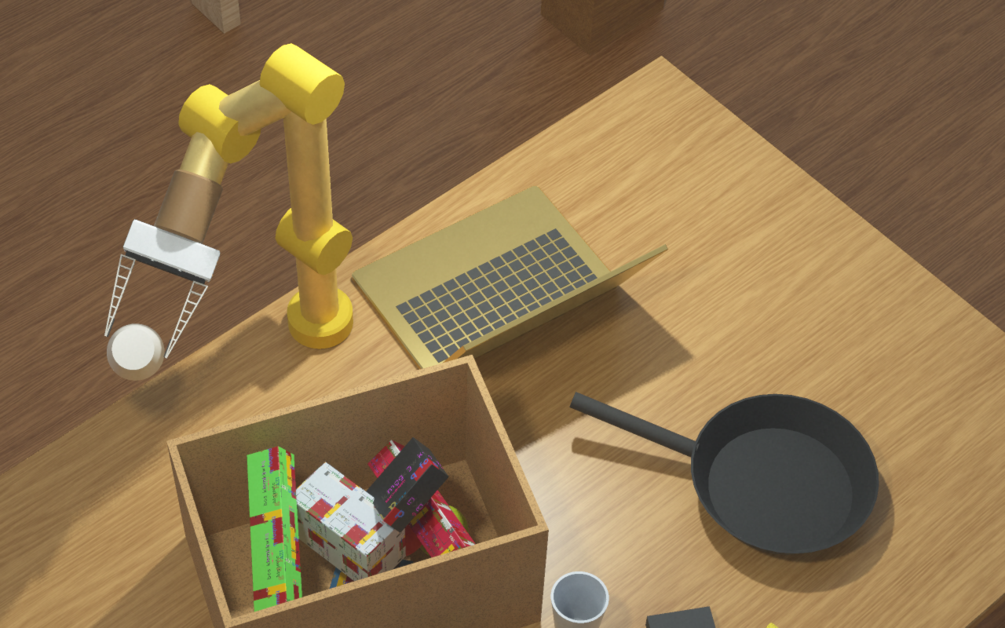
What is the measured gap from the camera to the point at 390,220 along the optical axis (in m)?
3.79

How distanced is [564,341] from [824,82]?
5.104ft

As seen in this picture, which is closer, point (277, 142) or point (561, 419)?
point (561, 419)

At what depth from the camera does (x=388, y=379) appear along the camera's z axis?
237.2cm

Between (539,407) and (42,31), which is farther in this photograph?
(42,31)

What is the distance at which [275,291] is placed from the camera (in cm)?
368.0

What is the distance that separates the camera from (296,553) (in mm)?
2286

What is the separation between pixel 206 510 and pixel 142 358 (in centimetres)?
24.3

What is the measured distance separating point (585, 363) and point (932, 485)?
0.48 metres

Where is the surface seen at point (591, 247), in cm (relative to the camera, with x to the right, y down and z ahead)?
(12.6, -9.4, 278.5)

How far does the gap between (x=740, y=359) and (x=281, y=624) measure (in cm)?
79.1

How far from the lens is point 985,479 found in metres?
2.57

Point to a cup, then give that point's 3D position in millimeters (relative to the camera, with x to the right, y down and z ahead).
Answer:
(135, 352), at (-427, 44, 2298)

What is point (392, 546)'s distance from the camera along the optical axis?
2.33 meters

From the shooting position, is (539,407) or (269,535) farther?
(539,407)

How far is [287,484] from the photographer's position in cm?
231.1

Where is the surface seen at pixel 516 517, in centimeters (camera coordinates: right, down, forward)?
(1.6, 24.3, 236.0)

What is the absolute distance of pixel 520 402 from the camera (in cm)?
262.3
